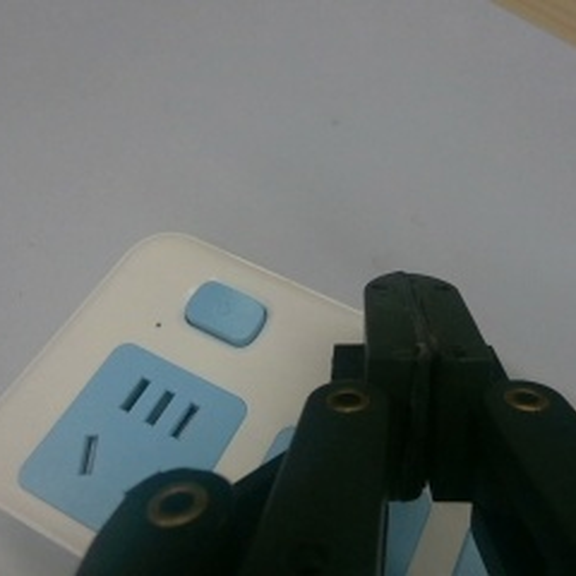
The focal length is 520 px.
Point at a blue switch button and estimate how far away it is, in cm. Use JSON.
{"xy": [226, 313], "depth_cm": 11.9}
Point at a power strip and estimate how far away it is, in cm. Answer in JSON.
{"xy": [166, 385], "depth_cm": 11.2}
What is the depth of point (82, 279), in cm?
15.6
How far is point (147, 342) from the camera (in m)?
0.12
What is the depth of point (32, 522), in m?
0.10
